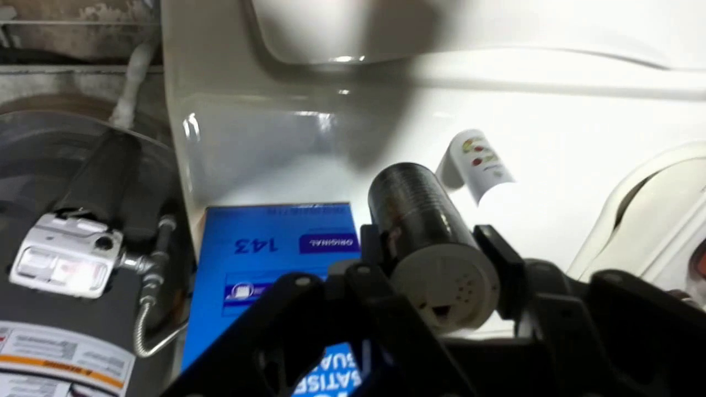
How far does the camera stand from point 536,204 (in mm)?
522

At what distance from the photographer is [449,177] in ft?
1.54

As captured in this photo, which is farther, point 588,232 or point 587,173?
point 588,232

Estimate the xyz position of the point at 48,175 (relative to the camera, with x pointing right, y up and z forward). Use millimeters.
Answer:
(-601, 51, 791)

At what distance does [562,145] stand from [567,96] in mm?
62

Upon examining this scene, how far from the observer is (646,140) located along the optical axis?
48.4 centimetres

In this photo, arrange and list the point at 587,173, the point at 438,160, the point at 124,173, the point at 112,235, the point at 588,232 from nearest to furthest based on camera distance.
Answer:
the point at 438,160, the point at 587,173, the point at 588,232, the point at 112,235, the point at 124,173

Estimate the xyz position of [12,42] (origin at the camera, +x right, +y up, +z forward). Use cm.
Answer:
(-89.6, 41.5, 106.0)

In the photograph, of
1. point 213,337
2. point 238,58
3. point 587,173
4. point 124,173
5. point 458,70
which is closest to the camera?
point 213,337

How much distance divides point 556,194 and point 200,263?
1.405 feet

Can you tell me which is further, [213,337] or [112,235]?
[112,235]

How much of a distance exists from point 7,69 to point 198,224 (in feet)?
2.14

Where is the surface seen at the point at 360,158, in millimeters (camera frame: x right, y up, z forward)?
(6, 46, 436)

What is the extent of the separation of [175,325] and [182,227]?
194 millimetres

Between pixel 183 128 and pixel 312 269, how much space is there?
0.18m

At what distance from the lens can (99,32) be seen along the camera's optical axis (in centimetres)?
109.7

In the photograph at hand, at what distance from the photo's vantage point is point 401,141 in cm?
43.2

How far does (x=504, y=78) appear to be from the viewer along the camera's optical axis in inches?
16.09

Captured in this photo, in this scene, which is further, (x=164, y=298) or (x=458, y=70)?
(x=164, y=298)

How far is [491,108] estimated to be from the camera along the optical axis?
0.42 meters

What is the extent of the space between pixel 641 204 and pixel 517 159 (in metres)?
0.23

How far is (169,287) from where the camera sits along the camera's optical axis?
67.9 cm

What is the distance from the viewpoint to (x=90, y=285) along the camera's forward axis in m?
0.59
